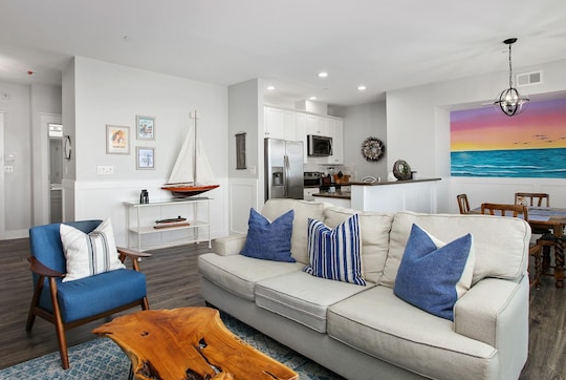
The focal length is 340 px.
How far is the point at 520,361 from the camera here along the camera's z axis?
1892mm

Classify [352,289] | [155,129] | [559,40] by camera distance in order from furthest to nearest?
[155,129], [559,40], [352,289]

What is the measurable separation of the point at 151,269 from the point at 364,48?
377 centimetres

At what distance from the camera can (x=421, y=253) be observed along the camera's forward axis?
1.96 m

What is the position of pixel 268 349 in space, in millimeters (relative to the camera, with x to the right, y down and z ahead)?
(-100, 1073, 2323)

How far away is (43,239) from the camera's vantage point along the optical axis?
2438 millimetres

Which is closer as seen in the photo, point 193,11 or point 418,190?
point 193,11

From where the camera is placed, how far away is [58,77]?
524 centimetres

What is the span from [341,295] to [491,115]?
5.42m

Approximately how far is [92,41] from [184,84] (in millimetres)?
1769

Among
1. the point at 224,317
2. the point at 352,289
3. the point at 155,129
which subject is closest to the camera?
the point at 352,289

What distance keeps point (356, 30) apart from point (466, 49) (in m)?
1.63

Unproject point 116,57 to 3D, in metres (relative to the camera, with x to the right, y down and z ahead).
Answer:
(-2.22, -1.77, 4.34)

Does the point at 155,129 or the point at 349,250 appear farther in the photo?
the point at 155,129

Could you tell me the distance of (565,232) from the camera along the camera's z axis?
5447mm

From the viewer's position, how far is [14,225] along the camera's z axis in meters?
5.75

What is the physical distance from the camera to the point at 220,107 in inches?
233

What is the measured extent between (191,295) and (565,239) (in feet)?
12.5

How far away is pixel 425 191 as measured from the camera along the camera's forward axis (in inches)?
218

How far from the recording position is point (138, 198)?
197 inches

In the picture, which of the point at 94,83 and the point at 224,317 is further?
the point at 94,83

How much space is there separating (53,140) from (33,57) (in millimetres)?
2747

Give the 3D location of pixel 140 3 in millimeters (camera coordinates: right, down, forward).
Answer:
(-1294, -1693, 2958)
